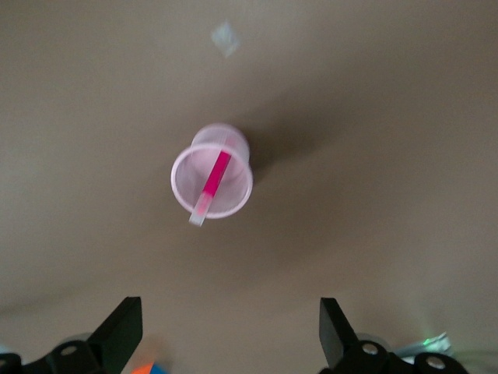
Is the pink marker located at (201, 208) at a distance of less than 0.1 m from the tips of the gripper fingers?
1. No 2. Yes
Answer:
1.
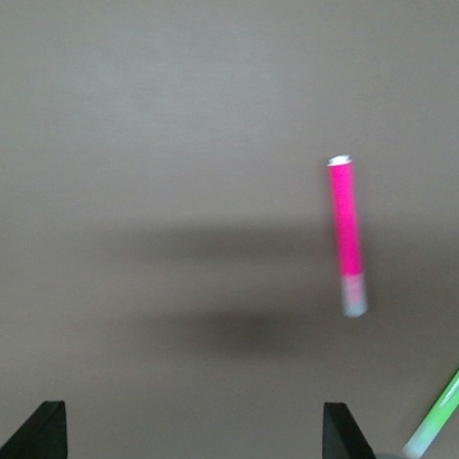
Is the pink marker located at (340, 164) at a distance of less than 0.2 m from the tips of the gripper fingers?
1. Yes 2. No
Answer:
2.
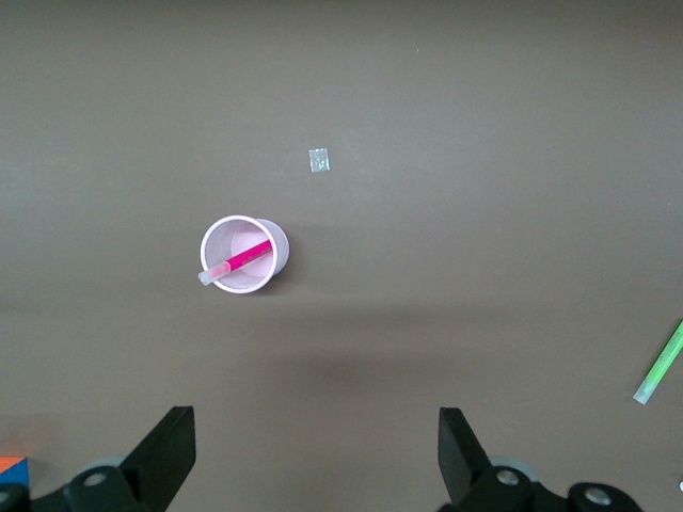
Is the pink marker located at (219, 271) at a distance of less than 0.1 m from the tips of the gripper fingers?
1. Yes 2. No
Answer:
2.
